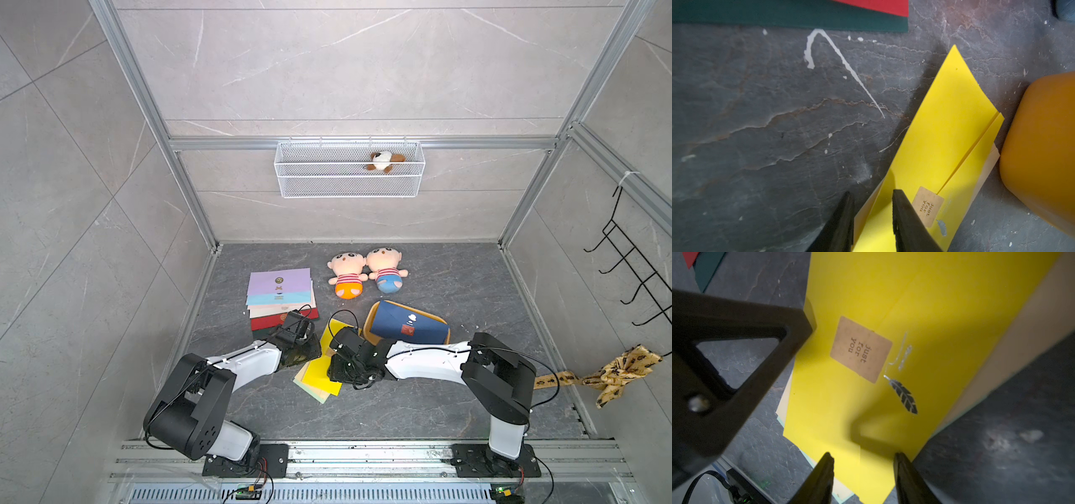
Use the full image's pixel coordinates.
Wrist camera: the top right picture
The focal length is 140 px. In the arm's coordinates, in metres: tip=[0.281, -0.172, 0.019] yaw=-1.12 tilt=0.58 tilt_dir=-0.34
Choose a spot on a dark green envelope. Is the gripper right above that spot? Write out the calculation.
Dark green envelope: pixel (780, 19)
Spot straight below the gripper: (868, 194)
Error right in the image ≈ -0.050 m
Error up in the image ≈ 0.102 m
Image right, in the arm's axes = (cos(yaw), sin(yaw)) = (cos(-1.12), sin(-1.12)) = (0.436, -0.900)
Image up, in the arm's axes = (-sin(yaw), cos(yaw)) = (0.900, 0.436)
Move = error right × image right + error up × image up = -0.050 × (0.436, -0.900) + 0.102 × (0.900, 0.436) = (0.070, 0.089) m
New position = tip + move = (0.281, -0.172) + (0.070, 0.089) = (0.351, -0.083) m
Length of the move = √(0.070² + 0.089²) = 0.113 m
Lined up (within 0.02 m)? 0.113 ≥ 0.02, so no
